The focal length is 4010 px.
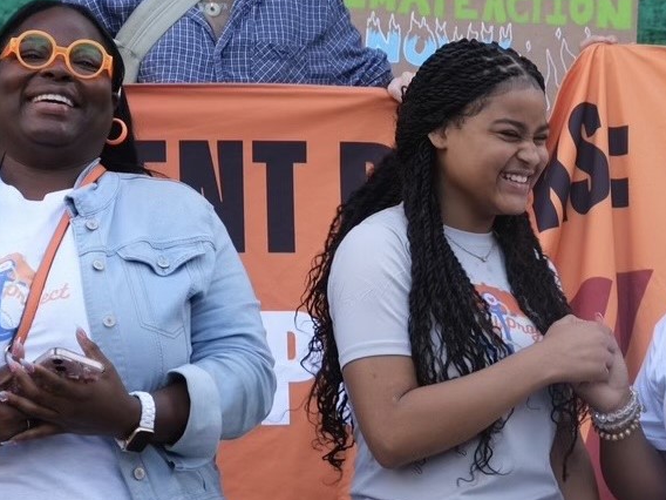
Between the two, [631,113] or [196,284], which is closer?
[196,284]

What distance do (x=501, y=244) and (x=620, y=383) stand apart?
56 cm

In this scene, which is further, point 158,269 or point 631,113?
point 631,113

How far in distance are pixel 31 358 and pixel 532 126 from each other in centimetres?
151

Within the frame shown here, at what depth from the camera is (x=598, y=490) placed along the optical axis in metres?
8.72

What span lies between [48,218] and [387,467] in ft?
2.59

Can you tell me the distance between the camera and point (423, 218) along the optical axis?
787cm

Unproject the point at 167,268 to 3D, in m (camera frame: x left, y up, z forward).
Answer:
(0.29, -0.03, 7.11)

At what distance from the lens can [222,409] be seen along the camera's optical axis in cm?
689

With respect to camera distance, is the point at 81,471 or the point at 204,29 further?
the point at 204,29

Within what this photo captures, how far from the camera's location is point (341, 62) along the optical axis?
35.2 ft

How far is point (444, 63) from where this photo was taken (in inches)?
319

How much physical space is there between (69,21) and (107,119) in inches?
7.8

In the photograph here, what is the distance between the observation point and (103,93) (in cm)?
746

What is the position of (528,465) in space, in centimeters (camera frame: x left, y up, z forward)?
(-36, -40, 747)

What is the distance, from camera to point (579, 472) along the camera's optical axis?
7.93 m

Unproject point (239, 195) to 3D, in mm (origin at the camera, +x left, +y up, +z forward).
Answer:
(239, 140, 10295)

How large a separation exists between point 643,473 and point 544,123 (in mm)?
722

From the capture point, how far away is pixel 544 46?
523 inches

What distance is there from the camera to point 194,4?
10.6 m

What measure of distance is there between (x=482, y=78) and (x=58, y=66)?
1.02 metres
